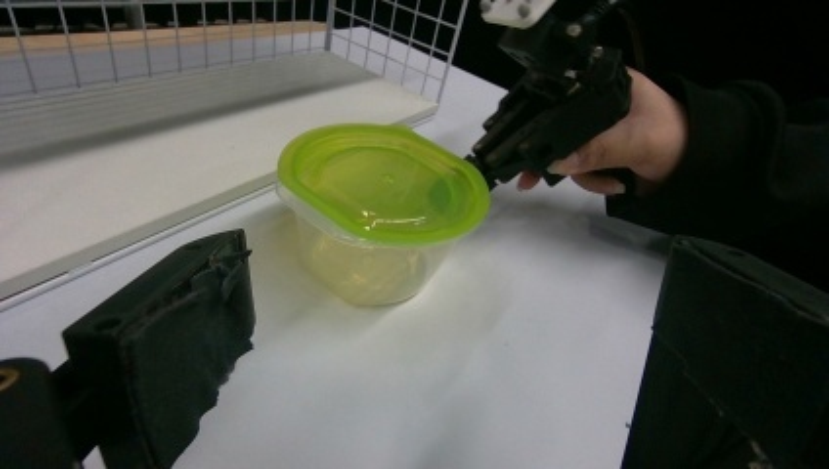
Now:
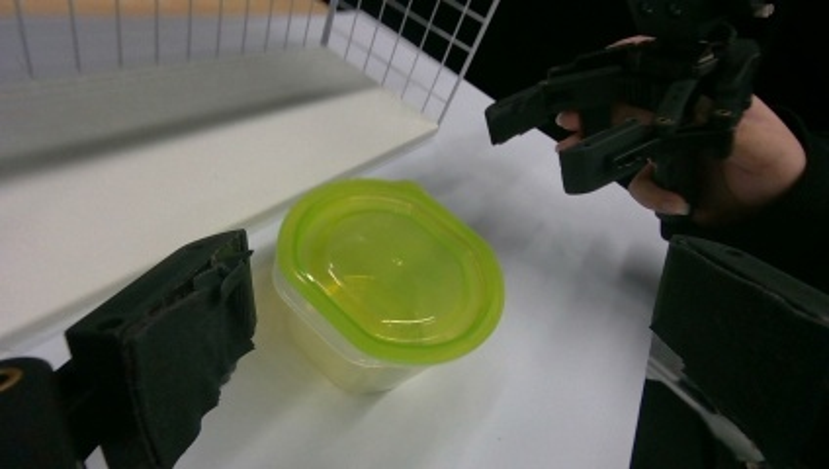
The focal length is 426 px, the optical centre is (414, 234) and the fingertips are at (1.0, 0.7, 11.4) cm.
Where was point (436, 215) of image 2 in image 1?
[424, 146]
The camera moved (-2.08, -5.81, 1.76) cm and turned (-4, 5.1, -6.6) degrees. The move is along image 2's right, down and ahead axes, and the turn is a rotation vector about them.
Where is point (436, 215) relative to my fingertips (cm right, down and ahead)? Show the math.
Match in image 1: (424, 146)
Lens distortion: small
Corrected for the turn = (424, 146) rotated by (4, -5.1, 6.6) degrees = (398, 114)
Disparity in y = 114 - 215 = -101 px
Pixels from centre = 114 - 234 = -120 px
Depth = (focal length * move down - pixels from centre * move ahead) / disparity = (426 * (-5.81) - (-120) * 1.76) / (-101) = (-2475.06 - (-211.2)) / (-101) = -2263.86 / (-101) = 22.4 cm
Right of the camera = (x - centre x) * depth / focal length = (436 - 414) * 22.4 / 426 = 1.2 cm
Down from the camera = (y - centre y) * depth / focal length = (215 - 234) * 22.4 / 426 = -1.0 cm
From the fingertips = (right, down, depth) - fingertips = (1.2, -1.0, 22.4) - (1.0, 0.7, 11.4) = (0.2, -1.7, 11.0) cm
Between the fingers? no
